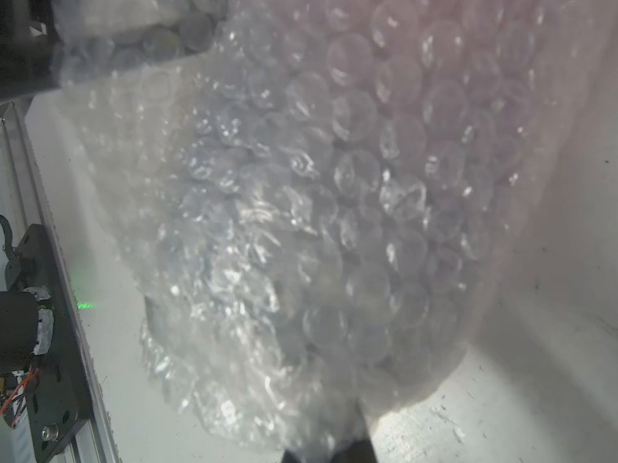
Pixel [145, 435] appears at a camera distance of 22.6 cm.
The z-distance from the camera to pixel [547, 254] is 13.2 cm.
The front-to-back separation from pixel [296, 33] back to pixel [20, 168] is 29.8 cm.
